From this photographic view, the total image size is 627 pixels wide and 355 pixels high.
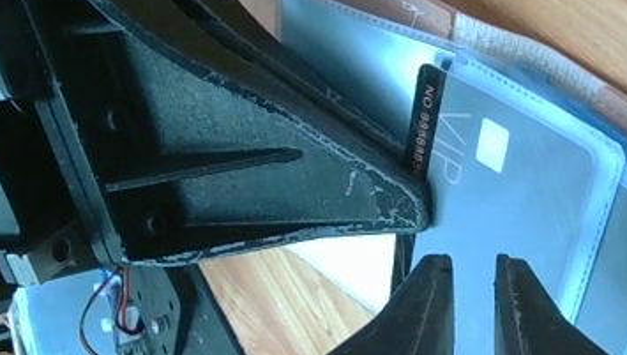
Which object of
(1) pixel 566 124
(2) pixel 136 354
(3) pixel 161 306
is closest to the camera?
(1) pixel 566 124

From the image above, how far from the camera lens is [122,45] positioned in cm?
19.6

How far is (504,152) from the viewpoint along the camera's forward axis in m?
0.166

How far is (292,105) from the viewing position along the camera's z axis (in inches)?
7.42

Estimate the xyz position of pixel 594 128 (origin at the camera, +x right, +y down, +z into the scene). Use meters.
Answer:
(0.056, -0.010, 0.143)

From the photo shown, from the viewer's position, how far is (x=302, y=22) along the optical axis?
21.3cm

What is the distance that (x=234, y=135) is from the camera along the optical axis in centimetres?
19.8

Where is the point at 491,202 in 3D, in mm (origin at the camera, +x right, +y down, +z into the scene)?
(42, 6, 174)

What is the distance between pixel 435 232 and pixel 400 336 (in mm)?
99

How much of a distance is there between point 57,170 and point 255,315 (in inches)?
6.30

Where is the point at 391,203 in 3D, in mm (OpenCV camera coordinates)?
(20, 7, 191)

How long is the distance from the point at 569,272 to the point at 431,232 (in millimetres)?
46

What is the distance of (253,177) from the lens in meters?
0.202

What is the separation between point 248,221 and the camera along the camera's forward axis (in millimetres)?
209

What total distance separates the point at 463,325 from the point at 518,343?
0.332ft

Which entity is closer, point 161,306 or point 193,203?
point 193,203

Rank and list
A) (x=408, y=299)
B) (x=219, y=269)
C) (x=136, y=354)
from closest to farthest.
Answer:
(x=408, y=299) → (x=219, y=269) → (x=136, y=354)

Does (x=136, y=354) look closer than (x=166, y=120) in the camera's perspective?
No

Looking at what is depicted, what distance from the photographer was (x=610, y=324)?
0.151m

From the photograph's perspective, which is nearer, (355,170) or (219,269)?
(355,170)

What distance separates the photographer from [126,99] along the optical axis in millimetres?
204

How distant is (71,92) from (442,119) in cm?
8.7

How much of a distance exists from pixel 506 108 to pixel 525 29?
0.079 feet
